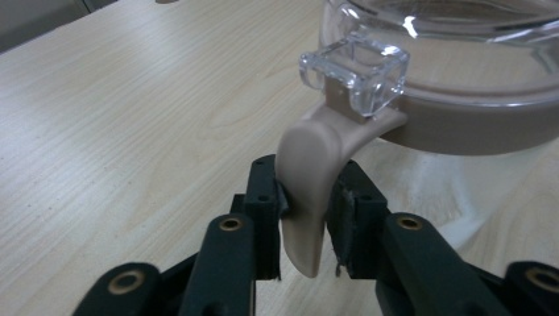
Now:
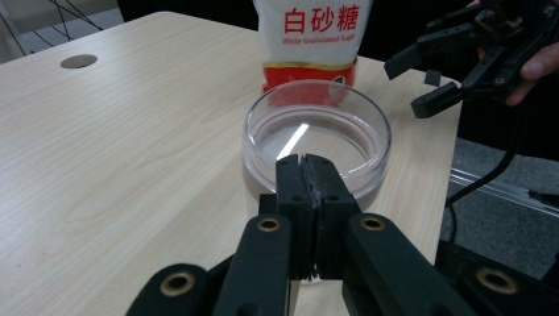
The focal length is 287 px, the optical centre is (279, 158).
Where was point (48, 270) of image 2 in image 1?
[208, 170]
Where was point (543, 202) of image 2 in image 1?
out of view
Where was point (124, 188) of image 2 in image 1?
[260, 97]
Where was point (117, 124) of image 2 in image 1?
[232, 42]
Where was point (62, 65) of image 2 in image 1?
[157, 1]
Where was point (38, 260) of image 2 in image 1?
[196, 161]
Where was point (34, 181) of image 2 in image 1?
[167, 95]
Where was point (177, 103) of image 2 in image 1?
[287, 19]
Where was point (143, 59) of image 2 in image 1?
out of view
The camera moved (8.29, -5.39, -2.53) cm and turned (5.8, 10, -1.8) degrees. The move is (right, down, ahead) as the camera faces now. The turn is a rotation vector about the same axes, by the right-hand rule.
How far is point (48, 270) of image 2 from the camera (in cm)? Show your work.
Same point in image 1: (208, 170)
Lens distortion: small
Without the rotation = (208, 170) rotated by (-5.8, -10, 1.8) degrees = (150, 198)
Disparity in x = 150 − 48 = 102 px
Pixels from centre = 150 − 279 = -129 px
Depth = (focal length × move right − pixels from centre × move ahead) / disparity = (287 × 8.29 − (-129) × (-2.53)) / 102 = (2379.23 − 326.37) / 102 = 2052.86 / 102 = 20.1 cm
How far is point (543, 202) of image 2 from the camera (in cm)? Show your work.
Same point in image 1: out of view, so can't triangulate
Estimated depth ≈ 109.1 cm
